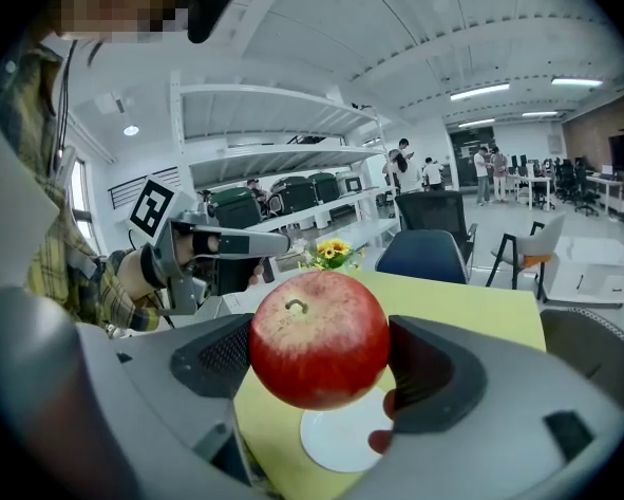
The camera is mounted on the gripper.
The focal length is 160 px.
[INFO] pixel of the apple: column 318, row 338
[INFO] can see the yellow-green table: yes
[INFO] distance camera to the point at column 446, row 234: 59.0 cm
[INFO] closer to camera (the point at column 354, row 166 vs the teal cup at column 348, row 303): not visible
